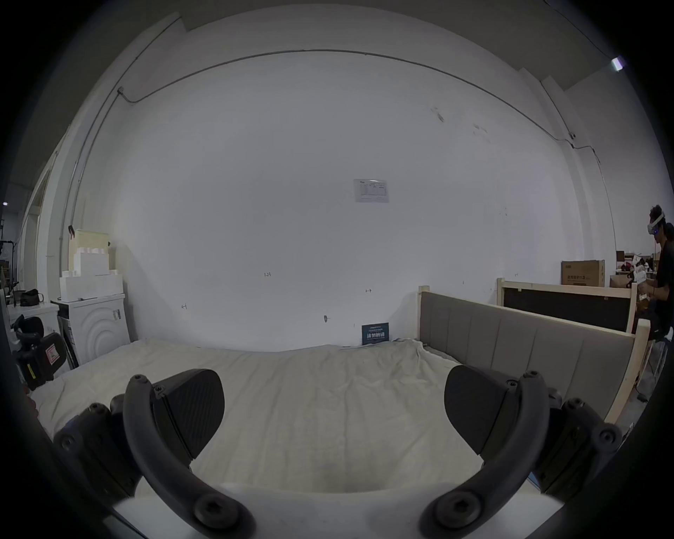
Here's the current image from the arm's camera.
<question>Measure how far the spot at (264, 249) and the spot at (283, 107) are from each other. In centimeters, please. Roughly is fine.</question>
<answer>111</answer>
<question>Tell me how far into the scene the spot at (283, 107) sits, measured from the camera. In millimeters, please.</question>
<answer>1148</answer>
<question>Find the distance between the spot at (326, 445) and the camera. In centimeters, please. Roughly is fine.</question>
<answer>40</answer>
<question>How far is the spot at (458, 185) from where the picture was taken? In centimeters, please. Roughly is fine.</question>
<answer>126</answer>
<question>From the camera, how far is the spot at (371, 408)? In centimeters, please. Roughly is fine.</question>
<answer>55</answer>
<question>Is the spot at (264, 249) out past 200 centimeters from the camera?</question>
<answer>no</answer>
